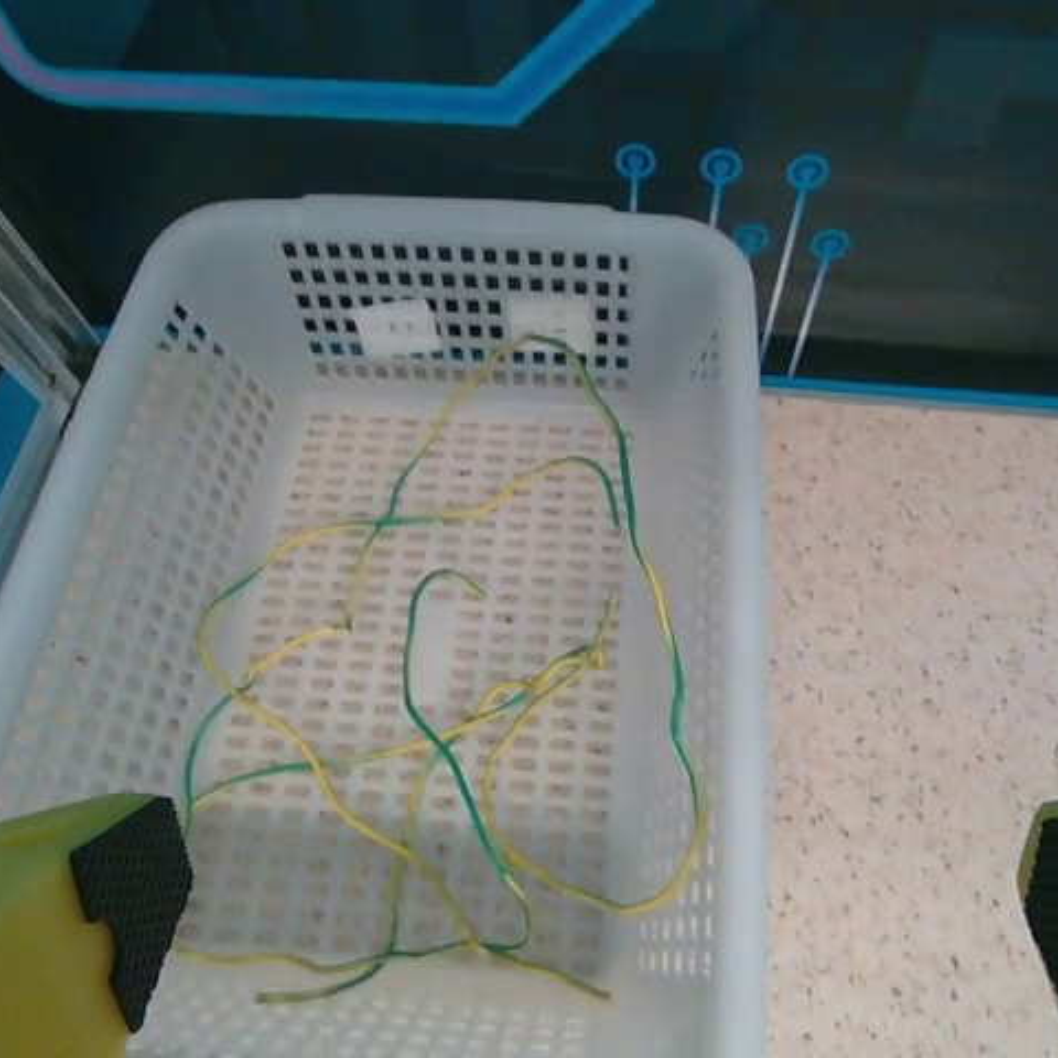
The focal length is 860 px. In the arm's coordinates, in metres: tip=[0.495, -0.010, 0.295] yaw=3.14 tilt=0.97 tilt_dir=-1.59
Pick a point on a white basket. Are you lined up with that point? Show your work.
White basket: at (228, 430)
Going straight down, the gripper lands at: (587, 953)
Gap right in the image ≈ -0.175 m
Gap up in the image ≈ 0.223 m
Image right, in the arm's axes = (cos(yaw), sin(yaw)) = (cos(3.14), sin(3.14)) = (-1.000, 0.002)
Image up, in the arm's axes = (-sin(yaw), cos(yaw)) = (-0.002, -1.000)
Move = gap right · image right + gap up · image up = -0.175 · (-1.000, 0.002) + 0.223 · (-0.002, -1.000) = (0.175, -0.223) m
Target = tip + move = (0.495, -0.010) + (0.175, -0.223) = (0.670, -0.233) m
Distance to move = √(0.175² + (-0.223)²) = 0.283 m
Lined up (within 0.02 m)? 0.283 ≥ 0.02, so no
